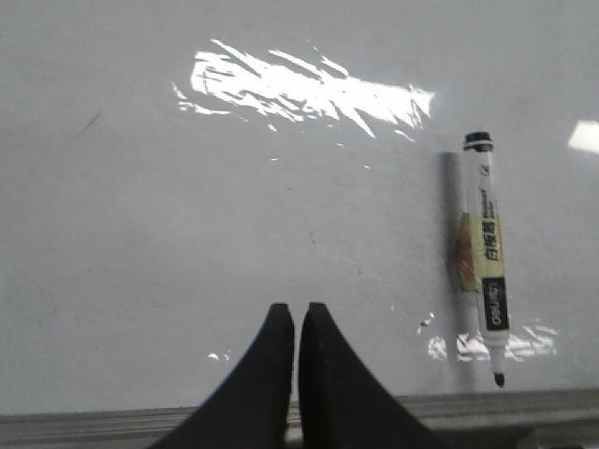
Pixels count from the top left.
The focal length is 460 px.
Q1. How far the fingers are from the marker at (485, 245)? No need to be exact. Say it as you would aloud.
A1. sixteen centimetres

